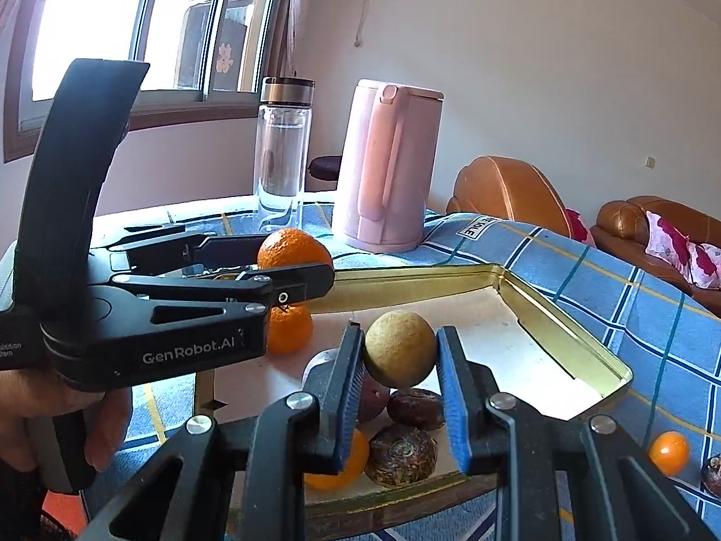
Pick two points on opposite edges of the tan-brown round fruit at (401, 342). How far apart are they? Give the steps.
True span: about 2.7 cm
Edges: (400, 388), (402, 310)
Span in pixels = sqrt((402 - 400)^2 + (388 - 310)^2) = 78 px
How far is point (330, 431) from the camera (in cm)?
7.1
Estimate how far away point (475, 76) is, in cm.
217.1
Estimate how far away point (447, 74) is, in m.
2.193
